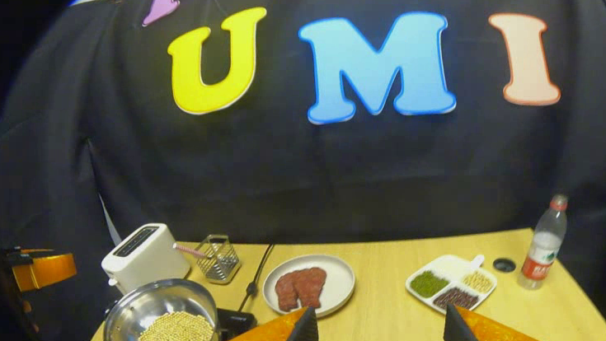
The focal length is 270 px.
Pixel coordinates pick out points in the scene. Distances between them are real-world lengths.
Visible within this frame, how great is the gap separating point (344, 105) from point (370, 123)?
80mm

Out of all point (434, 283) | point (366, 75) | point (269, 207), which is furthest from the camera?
point (269, 207)

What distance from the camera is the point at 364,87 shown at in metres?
0.586

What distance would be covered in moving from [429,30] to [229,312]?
2.690ft

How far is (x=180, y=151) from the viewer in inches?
30.33

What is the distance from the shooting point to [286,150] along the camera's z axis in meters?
0.680

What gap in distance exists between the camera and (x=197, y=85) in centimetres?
67.8

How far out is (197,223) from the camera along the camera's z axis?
32.28 inches

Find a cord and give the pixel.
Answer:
(253, 284)

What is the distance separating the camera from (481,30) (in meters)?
0.468

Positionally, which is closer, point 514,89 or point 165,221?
point 514,89

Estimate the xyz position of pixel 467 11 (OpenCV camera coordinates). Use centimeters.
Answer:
(36.2, -48.6, 46.5)

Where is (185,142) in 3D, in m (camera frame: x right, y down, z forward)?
(-0.363, -0.102, 0.754)

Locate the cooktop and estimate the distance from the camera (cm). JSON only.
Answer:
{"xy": [235, 322], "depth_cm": 40.3}

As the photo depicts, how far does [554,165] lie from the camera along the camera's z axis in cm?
47.7

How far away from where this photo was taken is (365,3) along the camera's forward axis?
1.748 ft

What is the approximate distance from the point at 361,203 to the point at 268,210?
0.265 m

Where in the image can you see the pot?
[141,309]

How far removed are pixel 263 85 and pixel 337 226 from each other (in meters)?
0.470

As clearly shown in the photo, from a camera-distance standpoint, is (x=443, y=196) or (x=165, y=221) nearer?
(x=443, y=196)
